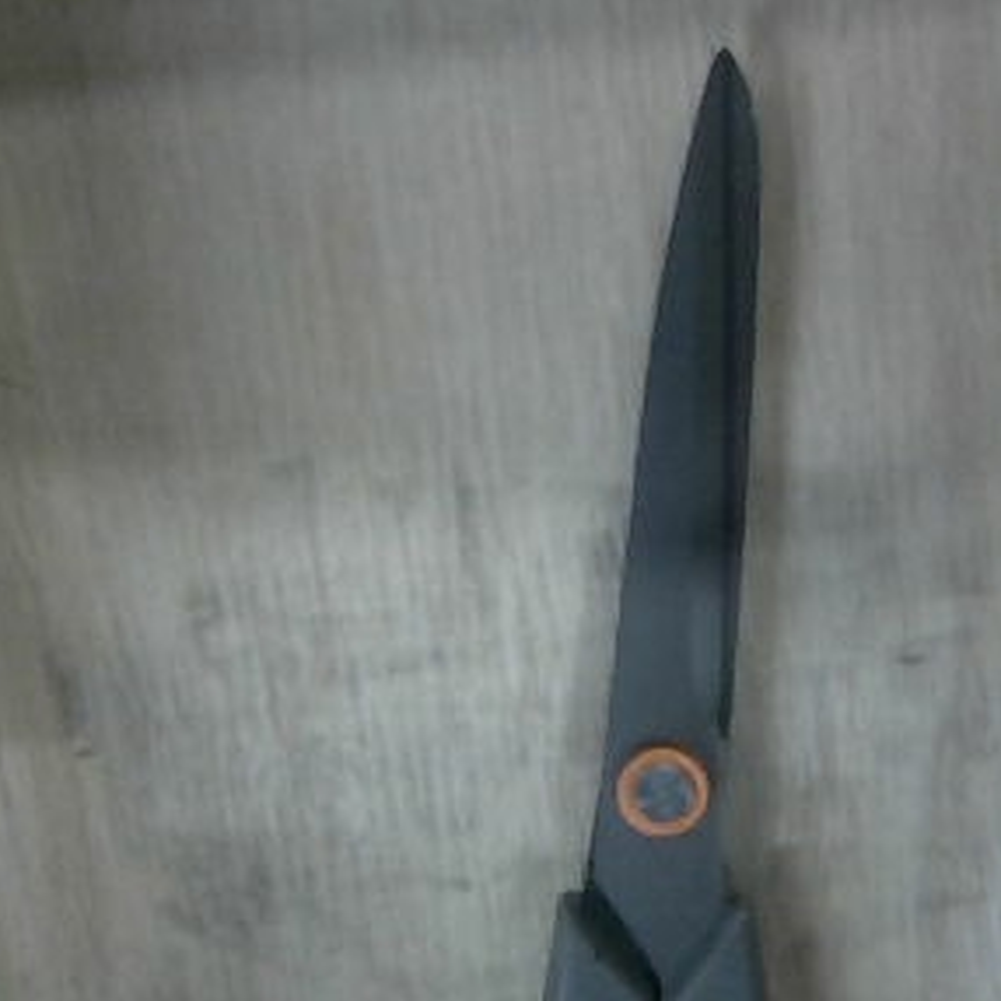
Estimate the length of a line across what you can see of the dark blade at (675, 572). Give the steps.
Physical span ≈ 10.0 cm
Edges: (650, 953), (708, 76)
Span in pixels = √((708 − 650)² + (953 − 76)²) = 879 px
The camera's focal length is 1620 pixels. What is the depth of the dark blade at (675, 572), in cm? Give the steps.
Distance from the camera = focal length × physical span ÷ span in pixels = 1620 × 10.0 ÷ 879 = 18.4 cm
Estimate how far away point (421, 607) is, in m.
0.189
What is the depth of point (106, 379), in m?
0.183
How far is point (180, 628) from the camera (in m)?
0.190
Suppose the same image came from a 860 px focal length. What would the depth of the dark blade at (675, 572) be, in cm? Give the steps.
Distance from the camera = focal length × physical span ÷ span in pixels = 860 × 10.0 ÷ 879 = 9.8 cm
